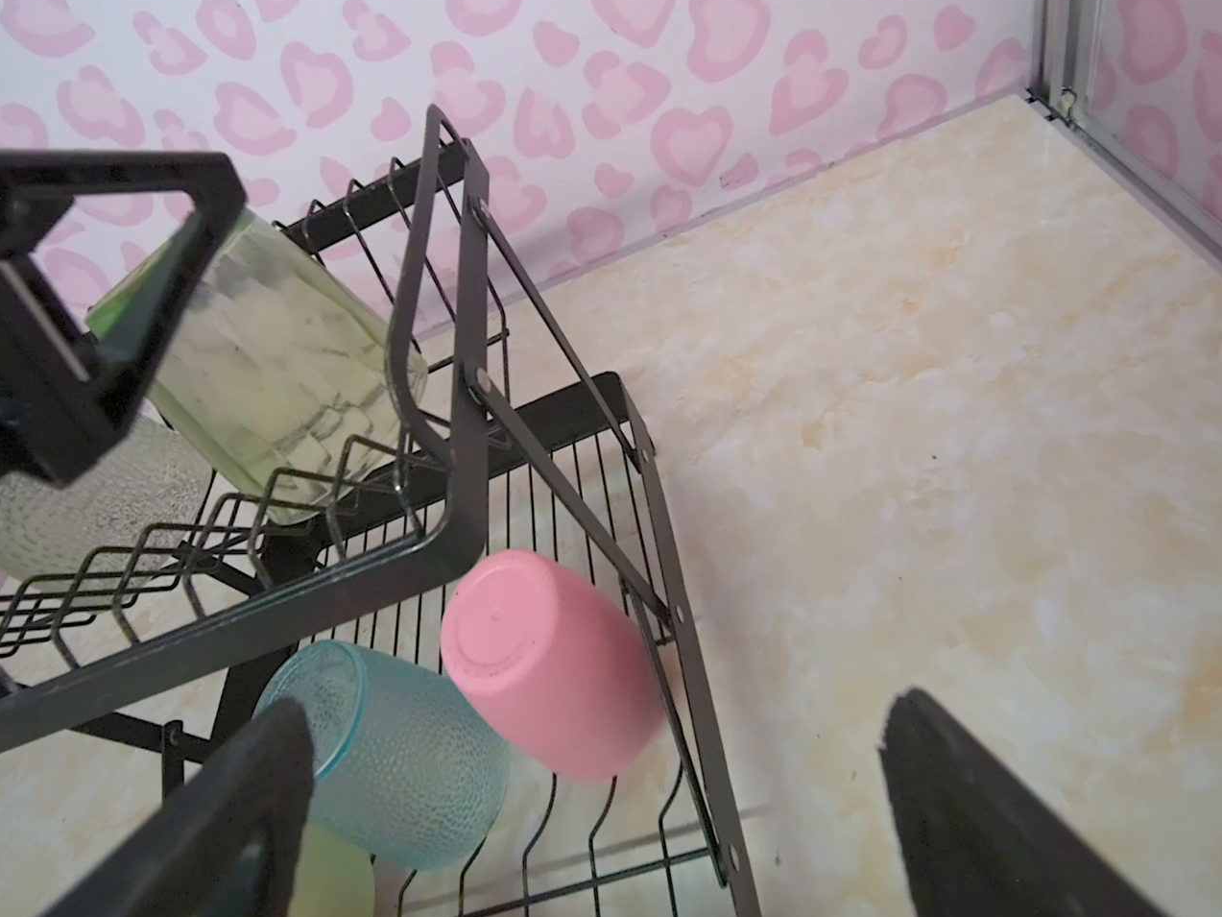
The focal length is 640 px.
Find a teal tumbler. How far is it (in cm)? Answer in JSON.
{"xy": [393, 754], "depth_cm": 27.5}
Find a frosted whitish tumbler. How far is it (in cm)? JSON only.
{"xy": [74, 514], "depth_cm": 24.5}
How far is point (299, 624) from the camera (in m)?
0.167
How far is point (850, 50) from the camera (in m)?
0.534
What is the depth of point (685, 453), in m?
0.446
